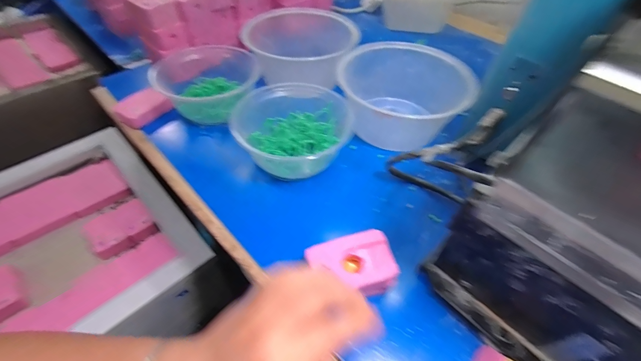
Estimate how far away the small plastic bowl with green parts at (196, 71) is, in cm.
42.7
